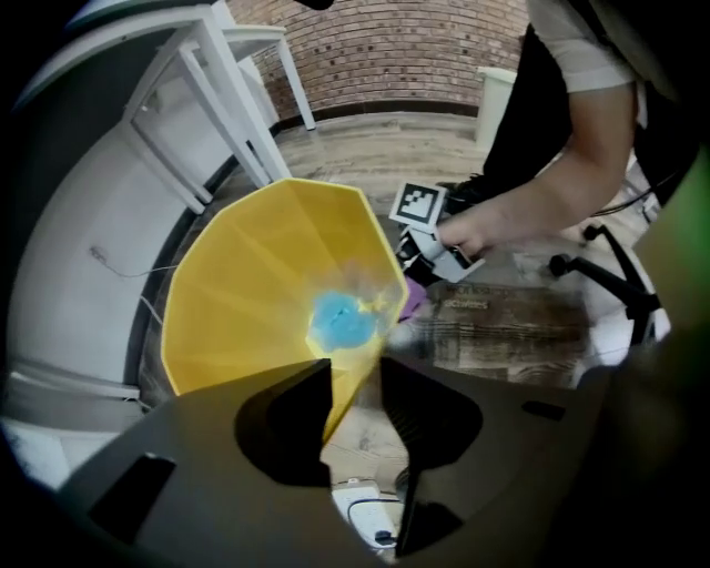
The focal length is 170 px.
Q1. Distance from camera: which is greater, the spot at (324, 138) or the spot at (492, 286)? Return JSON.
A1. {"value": "spot at (324, 138)"}

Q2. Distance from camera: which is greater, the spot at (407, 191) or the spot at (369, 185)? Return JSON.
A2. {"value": "spot at (369, 185)"}

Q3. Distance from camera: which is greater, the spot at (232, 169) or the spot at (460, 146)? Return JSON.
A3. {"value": "spot at (232, 169)"}

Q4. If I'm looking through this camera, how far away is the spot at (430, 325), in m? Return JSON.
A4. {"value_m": 0.337}

